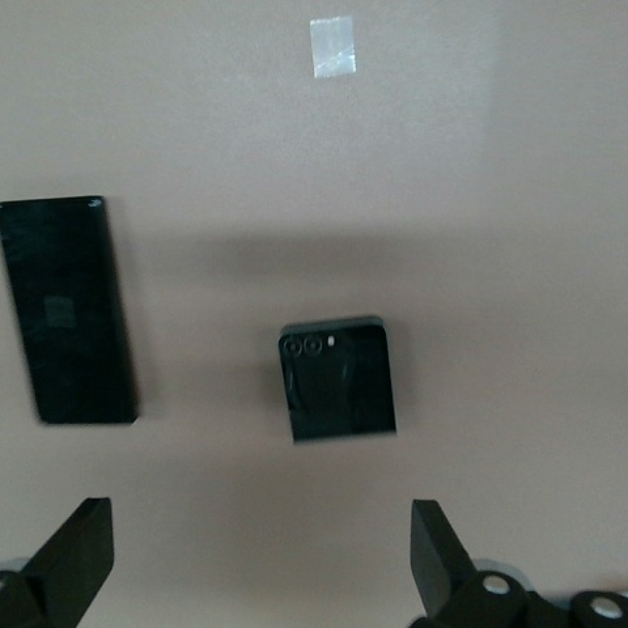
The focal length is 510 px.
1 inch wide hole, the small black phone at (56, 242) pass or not no
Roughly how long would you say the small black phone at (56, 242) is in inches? That's around 6.1 inches.
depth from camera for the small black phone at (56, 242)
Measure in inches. Around 12.7 inches.
